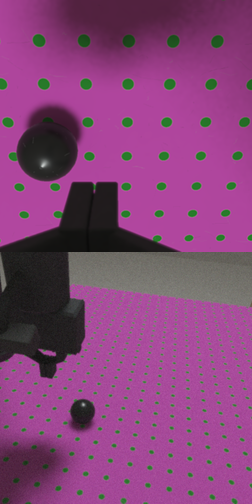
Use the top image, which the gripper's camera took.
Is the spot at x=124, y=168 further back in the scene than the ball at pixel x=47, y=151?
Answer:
Yes
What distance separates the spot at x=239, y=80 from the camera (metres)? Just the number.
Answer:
0.212
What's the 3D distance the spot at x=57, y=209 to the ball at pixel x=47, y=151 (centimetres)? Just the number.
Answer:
9.2
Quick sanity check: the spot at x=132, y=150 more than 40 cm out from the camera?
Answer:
No
